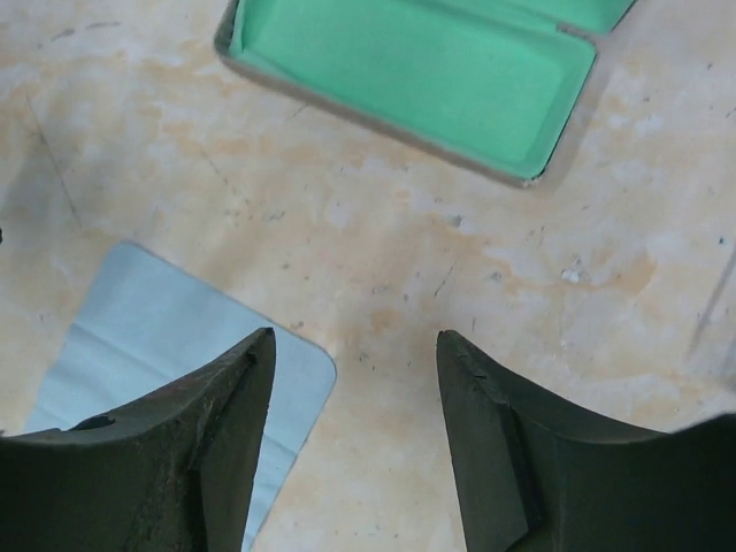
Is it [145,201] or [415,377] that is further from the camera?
[145,201]

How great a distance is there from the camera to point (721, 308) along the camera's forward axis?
190mm

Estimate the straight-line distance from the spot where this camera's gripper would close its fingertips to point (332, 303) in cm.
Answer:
6.6

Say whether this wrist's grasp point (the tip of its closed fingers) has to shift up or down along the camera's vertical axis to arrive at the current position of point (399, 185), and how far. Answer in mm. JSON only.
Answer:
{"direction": "up", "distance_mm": 64}

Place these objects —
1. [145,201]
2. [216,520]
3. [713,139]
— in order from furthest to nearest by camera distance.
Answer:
[145,201] > [713,139] > [216,520]

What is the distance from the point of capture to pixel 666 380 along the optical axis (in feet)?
0.631

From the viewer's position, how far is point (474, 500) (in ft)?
0.336

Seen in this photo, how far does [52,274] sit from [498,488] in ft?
0.809

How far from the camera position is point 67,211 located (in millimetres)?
234

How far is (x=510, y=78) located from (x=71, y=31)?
8.93 inches

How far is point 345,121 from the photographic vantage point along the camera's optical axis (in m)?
0.214

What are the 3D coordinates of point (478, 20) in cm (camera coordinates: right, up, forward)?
(4.9, 11.5, 19.8)

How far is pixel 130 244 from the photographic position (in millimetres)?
229

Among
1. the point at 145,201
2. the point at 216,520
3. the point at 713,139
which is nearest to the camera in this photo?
the point at 216,520

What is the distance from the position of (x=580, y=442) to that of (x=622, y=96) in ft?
0.629

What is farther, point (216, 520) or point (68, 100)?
point (68, 100)

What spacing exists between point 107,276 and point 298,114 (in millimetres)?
128

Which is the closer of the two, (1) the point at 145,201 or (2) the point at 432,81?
(2) the point at 432,81

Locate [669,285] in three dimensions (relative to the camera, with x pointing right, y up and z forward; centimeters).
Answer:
(13.0, -0.3, 19.3)

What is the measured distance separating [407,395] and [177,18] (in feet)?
0.721

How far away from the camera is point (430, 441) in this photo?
0.676ft

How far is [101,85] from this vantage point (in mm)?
233

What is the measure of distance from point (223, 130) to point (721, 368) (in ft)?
0.822

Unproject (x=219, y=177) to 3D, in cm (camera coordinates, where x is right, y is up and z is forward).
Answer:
(-7.4, 5.1, 22.2)

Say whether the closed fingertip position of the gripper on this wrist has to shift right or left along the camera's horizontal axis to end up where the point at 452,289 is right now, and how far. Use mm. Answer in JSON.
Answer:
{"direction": "right", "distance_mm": 42}

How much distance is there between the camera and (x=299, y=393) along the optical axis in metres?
0.215

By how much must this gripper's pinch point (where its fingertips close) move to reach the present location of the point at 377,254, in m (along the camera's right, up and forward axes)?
(0.008, 0.032, 0.062)
